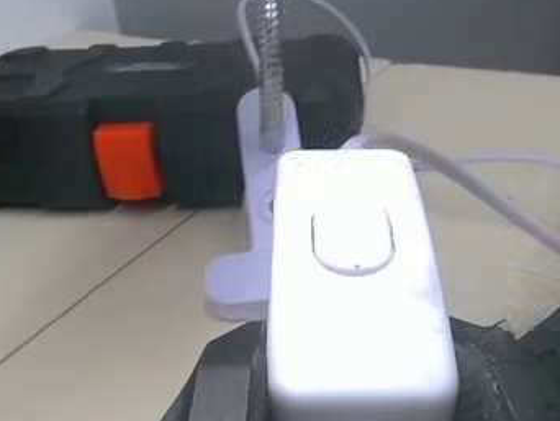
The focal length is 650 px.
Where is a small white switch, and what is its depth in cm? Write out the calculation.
Location: (351, 233)
Edges: (313, 239), (392, 239)
Apparent size = 392 − 313 = 79 px
True size ≈ 1.1 cm
Distance from the camera = focal length × true size ÷ apparent size = 650 × 1.1 ÷ 79 = 9.1 cm
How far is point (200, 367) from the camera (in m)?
0.077
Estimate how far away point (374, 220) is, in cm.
9.5
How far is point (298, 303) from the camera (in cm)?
8.5
